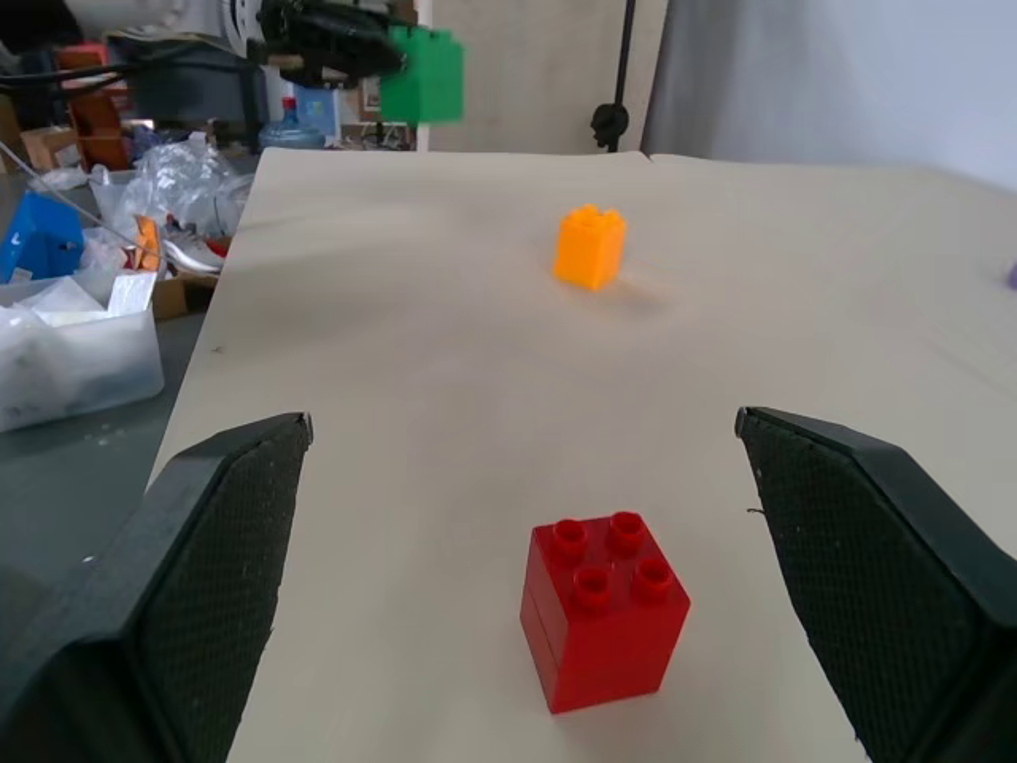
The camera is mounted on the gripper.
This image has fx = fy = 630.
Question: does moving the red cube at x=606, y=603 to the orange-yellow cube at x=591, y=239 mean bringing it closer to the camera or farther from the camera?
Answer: Farther.

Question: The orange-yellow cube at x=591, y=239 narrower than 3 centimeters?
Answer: No.

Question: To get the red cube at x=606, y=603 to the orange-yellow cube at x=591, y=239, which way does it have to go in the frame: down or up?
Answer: Up.

